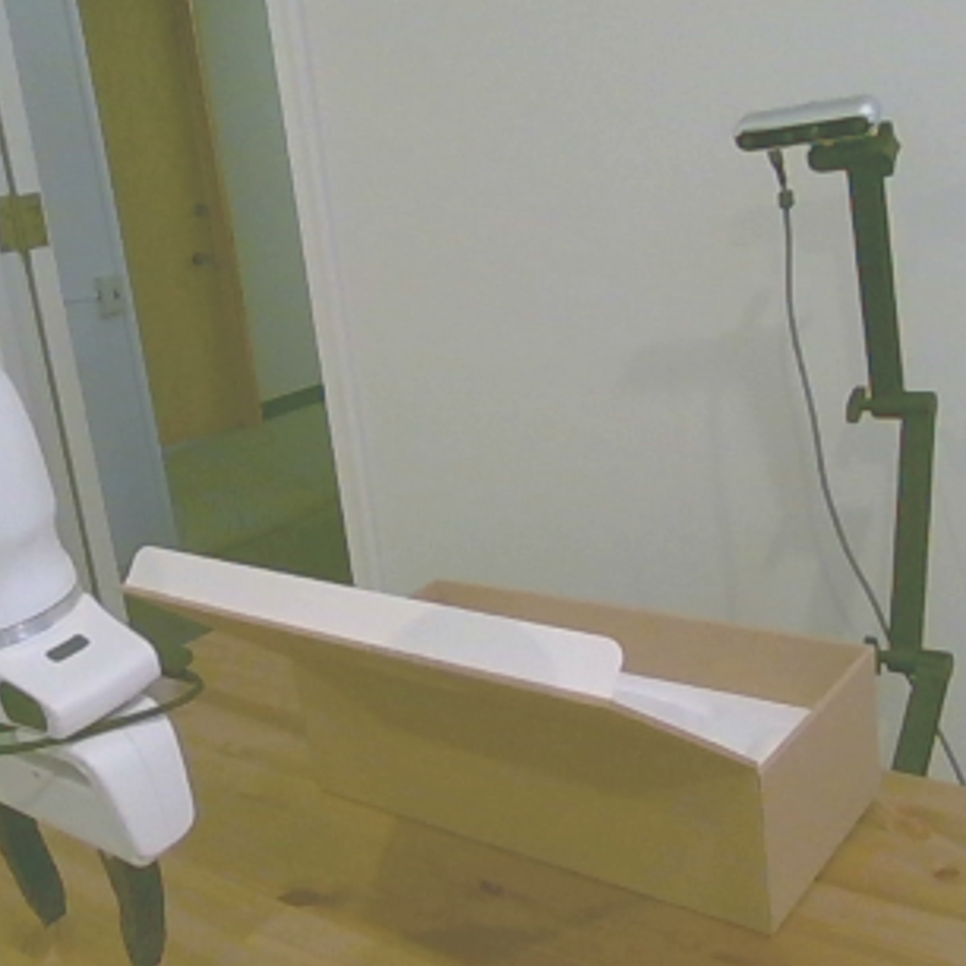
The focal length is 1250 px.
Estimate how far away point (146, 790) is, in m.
0.603
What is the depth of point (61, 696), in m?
0.581
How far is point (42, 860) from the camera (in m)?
0.727
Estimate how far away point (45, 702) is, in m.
0.581
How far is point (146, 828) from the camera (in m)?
0.603
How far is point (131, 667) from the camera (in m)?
0.605
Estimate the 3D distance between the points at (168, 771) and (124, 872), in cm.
7.5
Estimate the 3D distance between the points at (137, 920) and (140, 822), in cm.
9.5
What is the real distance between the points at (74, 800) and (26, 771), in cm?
3.9
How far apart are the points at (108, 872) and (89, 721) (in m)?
0.111
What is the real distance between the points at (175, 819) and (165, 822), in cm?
0.6
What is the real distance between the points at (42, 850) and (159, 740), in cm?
17.2
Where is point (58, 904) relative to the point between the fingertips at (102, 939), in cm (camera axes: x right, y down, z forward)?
-3.2, -1.2, 2.3
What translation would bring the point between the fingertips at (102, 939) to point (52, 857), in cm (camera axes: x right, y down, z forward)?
-3.4, -4.2, 1.7
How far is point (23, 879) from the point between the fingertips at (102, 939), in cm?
5.8
